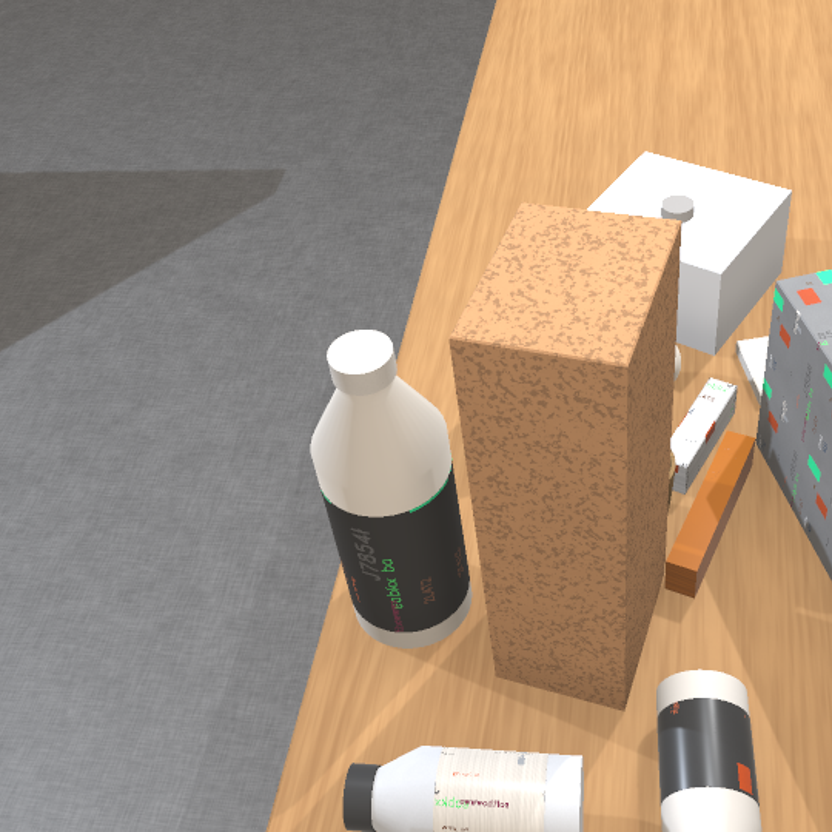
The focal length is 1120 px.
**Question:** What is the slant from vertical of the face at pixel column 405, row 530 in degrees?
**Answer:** 0

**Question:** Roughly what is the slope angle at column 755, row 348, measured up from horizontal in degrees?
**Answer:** 0

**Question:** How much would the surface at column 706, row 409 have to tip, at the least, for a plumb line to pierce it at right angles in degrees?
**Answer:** 0

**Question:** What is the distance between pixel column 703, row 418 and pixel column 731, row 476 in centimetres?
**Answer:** 4.8

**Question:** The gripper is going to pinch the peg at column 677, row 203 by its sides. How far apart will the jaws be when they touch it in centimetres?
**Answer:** 2.1

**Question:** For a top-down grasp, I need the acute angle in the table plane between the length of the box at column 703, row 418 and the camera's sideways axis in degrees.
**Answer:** 57

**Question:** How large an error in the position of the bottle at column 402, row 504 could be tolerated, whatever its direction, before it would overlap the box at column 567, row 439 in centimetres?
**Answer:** 2.8

